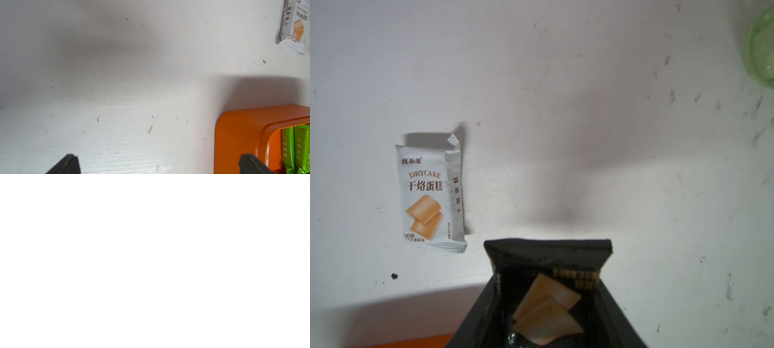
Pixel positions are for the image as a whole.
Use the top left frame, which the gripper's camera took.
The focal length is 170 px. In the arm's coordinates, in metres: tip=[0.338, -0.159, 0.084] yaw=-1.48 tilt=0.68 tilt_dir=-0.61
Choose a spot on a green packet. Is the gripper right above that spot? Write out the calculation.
Green packet: pixel (307, 146)
Going straight down, the gripper lands at: (124, 124)
Gap right in the picture ~ 0.240 m
Gap up in the picture ~ -0.051 m
Picture right, in the arm's axes = (cos(yaw), sin(yaw)) = (cos(-1.48), sin(-1.48)) = (0.091, -0.996)
Picture up, in the arm's axes = (-sin(yaw), cos(yaw)) = (0.996, 0.091)
Move = gap right * picture right + gap up * picture up = 0.240 * (0.091, -0.996) + (-0.051) * (0.996, 0.091) = (-0.029, -0.244) m
Target = tip + move = (0.338, -0.159) + (-0.029, -0.244) = (0.309, -0.403) m
Length of the move = sqrt((-0.029)**2 + (-0.244)**2) = 0.246 m
Lined up (within 0.02 m)? 0.246 >= 0.02, so no
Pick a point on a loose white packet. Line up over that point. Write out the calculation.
Loose white packet: pixel (295, 21)
Going straight down, the gripper lands at: (124, 124)
Gap right in the picture ~ 0.250 m
Gap up in the picture ~ 0.113 m
Picture right, in the arm's axes = (cos(yaw), sin(yaw)) = (cos(-1.48), sin(-1.48)) = (0.091, -0.996)
Picture up, in the arm's axes = (-sin(yaw), cos(yaw)) = (0.996, 0.091)
Move = gap right * picture right + gap up * picture up = 0.250 * (0.091, -0.996) + 0.113 * (0.996, 0.091) = (0.135, -0.239) m
Target = tip + move = (0.338, -0.159) + (0.135, -0.239) = (0.473, -0.398) m
Length of the move = sqrt(0.135**2 + (-0.239)**2) = 0.274 m
Lined up before moving (within 0.02 m)? 0.274 >= 0.02, so no
